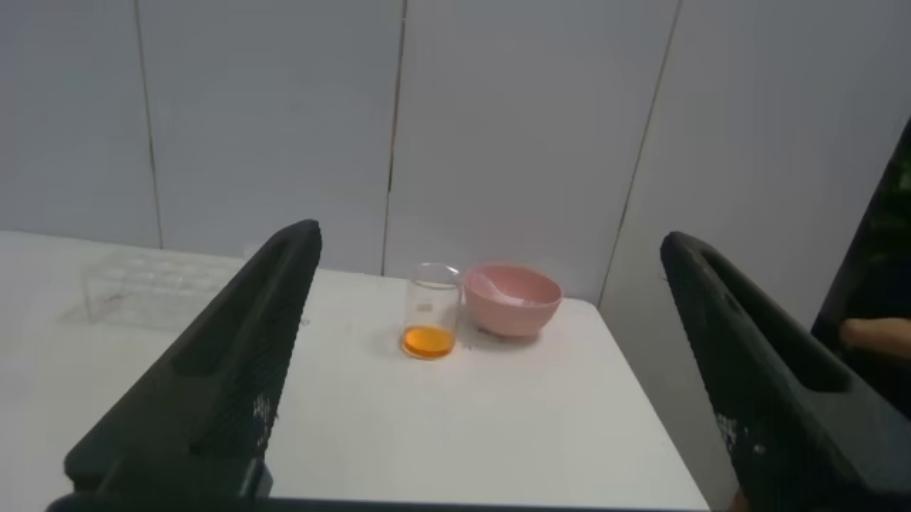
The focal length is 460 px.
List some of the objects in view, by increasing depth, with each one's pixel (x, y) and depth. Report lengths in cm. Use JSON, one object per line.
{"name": "glass beaker", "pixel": [433, 302], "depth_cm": 61.8}
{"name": "pink bowl", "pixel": [501, 299], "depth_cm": 74.6}

